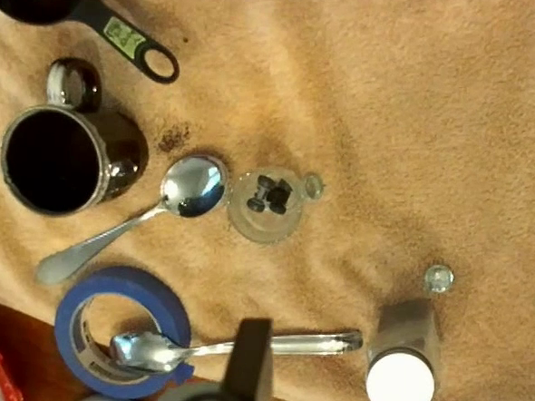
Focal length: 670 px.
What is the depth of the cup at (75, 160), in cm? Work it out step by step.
Actual span ≈ 9.8 cm
Edges: (1, 160), (146, 160)
Span in pixels = 146 - 1 = 145 px
Depth = focal length * actual span / span in pixels = 670 * 9.8 / 145 = 45.3 cm
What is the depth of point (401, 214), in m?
0.491
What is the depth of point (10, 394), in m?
0.545
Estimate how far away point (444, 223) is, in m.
0.487
